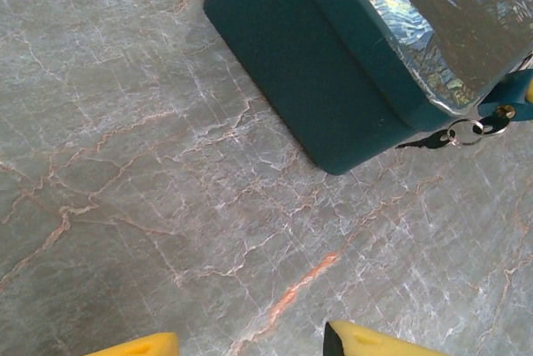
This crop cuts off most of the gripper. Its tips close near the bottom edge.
Measured in the wrist cam image, the teal padlock's vertical distance from the end effector's aim line is 0.050 m up.
In the photo, the teal padlock is found to the right of the gripper.
Measured from the camera, the teal padlock is 0.151 m away.
